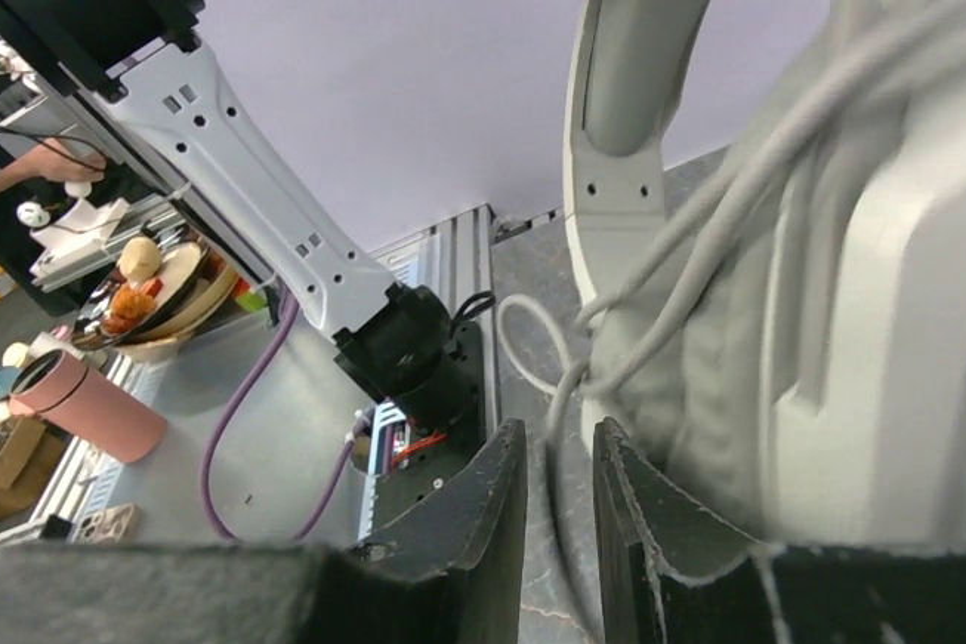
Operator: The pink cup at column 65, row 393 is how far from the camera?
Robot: The pink cup at column 65, row 393 appears at a camera distance of 64.4 centimetres.
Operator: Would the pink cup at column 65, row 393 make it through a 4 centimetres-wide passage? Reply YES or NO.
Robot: NO
